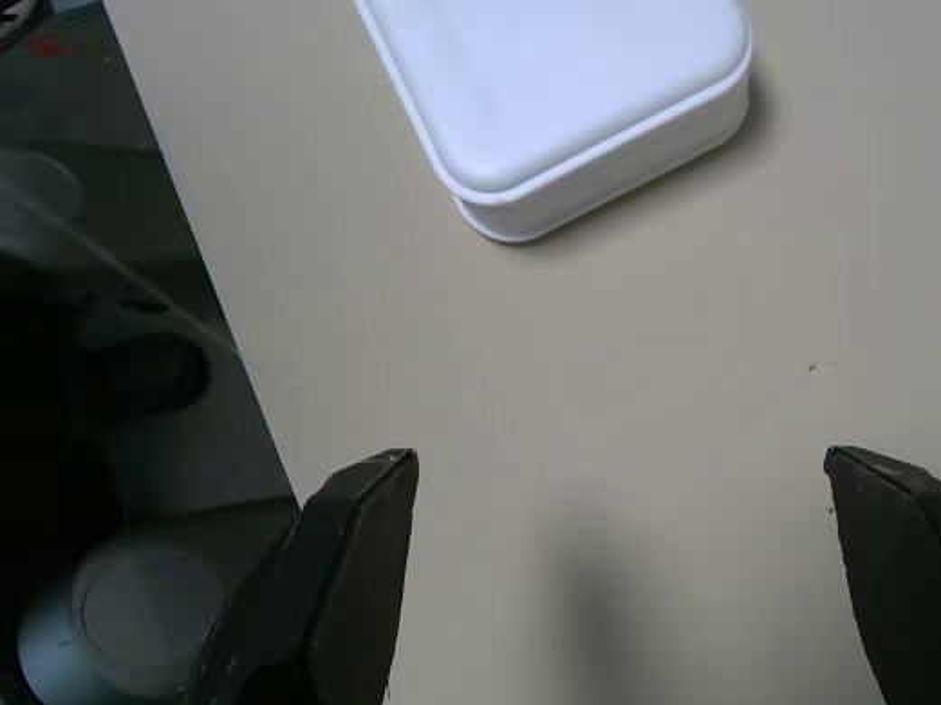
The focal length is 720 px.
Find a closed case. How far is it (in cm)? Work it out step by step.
Position in the image: (578, 82)
Endpoints: (412, 122), (741, 122)
Size in the image = 741 - 412 = 329 px
Real size ≈ 9.0 cm
Depth = focal length × real size / size in the image = 720 × 9.0 / 329 = 19.7 cm
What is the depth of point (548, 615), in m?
0.17
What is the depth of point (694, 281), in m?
0.19
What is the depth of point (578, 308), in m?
0.19
